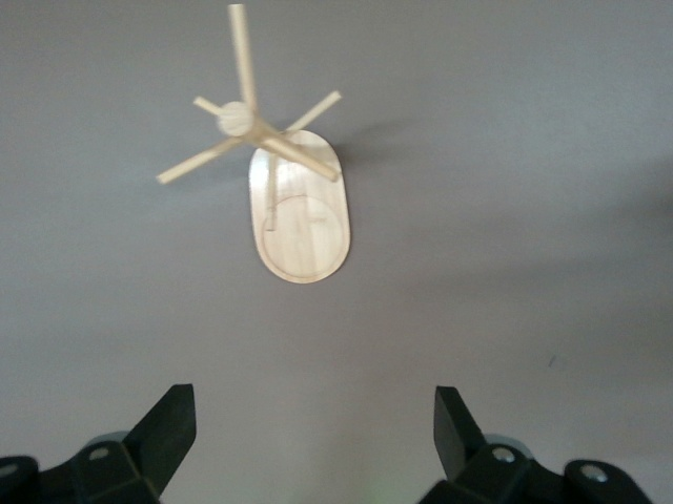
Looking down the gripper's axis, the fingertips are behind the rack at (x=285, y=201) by 0.430 meters.
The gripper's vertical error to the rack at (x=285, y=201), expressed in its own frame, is 0.104 meters up.
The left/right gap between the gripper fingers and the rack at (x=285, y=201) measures 0.068 meters left.
